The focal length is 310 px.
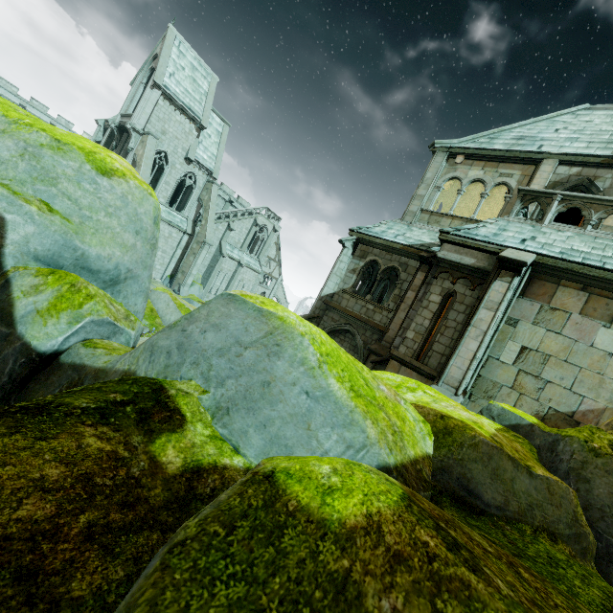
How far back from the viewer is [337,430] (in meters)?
1.92

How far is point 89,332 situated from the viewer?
296 centimetres

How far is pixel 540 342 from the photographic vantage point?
816cm

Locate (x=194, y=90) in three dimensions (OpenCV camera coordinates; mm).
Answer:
(-10490, -20304, 28812)

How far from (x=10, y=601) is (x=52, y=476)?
426mm

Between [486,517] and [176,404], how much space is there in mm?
2914

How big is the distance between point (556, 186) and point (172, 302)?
19169 millimetres

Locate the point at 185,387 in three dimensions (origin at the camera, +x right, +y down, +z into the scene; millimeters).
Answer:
(-833, 556, 2107)

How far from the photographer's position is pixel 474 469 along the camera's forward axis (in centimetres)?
291

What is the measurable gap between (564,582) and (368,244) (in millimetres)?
13065

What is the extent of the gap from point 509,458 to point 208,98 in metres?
36.5

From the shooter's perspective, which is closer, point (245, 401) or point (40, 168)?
point (245, 401)

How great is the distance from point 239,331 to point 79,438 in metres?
1.13

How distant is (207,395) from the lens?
6.86ft

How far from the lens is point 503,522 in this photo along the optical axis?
9.25ft

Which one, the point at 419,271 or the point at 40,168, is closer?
the point at 40,168

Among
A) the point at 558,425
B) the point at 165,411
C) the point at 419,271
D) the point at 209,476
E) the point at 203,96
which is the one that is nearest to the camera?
the point at 209,476

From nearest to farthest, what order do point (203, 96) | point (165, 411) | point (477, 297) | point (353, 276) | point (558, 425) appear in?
point (165, 411) → point (558, 425) → point (477, 297) → point (353, 276) → point (203, 96)

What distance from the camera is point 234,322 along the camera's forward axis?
7.70 ft

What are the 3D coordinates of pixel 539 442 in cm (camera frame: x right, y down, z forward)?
(347, 203, 456)

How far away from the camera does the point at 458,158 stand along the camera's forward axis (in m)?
14.1

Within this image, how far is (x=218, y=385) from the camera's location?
2135mm

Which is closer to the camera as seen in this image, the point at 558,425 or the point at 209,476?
the point at 209,476
